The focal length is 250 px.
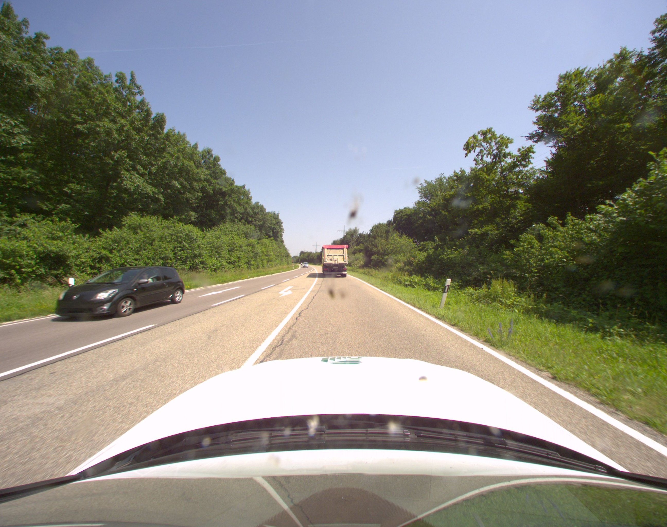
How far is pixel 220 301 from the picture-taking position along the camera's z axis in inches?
403

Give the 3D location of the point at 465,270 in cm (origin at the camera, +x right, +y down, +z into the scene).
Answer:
(760, 49, 1490)

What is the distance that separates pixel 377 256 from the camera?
38.2 m

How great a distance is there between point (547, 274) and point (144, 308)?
1452cm

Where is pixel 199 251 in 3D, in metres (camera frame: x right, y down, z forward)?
(-13.03, -0.96, 23.37)

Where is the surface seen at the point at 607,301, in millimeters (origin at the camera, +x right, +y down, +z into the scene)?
(7729, 1128, 7161)

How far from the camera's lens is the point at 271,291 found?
13.5 metres

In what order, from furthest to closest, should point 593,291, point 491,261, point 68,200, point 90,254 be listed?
1. point 68,200
2. point 90,254
3. point 491,261
4. point 593,291

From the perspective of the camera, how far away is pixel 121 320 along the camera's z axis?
22.6ft

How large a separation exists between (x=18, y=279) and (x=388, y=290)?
667 inches

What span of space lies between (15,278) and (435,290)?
19741 mm

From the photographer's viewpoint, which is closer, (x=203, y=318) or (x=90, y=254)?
(x=203, y=318)

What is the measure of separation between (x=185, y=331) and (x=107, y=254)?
13.9 m

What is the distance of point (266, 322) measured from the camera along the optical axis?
643 cm

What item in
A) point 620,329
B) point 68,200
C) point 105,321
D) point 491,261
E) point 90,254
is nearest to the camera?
point 620,329

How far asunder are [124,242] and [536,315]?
22.1 m

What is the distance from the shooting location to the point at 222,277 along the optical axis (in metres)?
22.7

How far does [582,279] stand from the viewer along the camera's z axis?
26.6 ft

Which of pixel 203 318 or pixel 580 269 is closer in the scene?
pixel 203 318

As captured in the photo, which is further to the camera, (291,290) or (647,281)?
(291,290)

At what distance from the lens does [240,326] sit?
6.06 meters

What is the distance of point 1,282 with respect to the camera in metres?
10.6

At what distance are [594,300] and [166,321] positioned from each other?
12.4 metres
